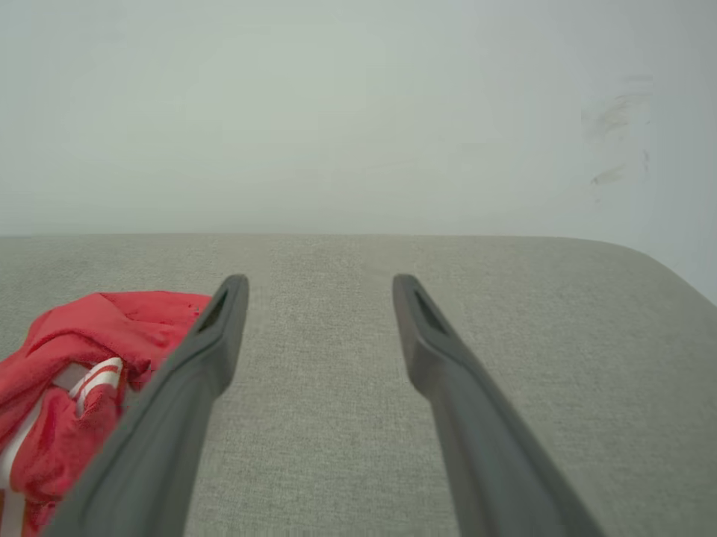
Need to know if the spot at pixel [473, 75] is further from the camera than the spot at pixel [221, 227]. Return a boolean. False
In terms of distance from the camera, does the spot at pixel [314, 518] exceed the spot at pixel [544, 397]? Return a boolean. False
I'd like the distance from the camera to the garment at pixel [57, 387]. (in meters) Roughly 0.175 metres
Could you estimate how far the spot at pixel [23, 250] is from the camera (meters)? Roughly 0.441 metres
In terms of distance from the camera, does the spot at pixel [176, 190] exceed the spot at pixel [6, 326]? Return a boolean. True
